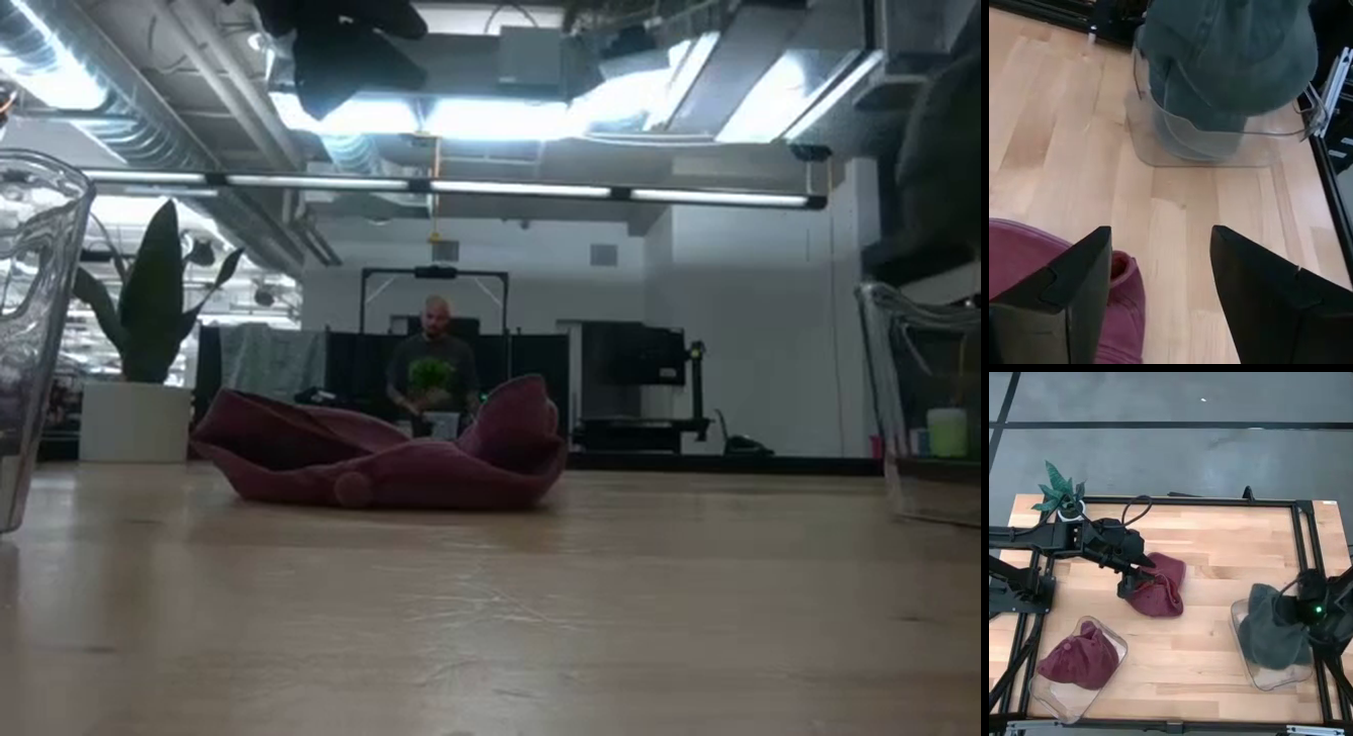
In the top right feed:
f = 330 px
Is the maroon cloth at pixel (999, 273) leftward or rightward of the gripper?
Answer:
left
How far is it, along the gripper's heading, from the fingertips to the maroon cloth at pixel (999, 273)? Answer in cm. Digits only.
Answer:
16.5
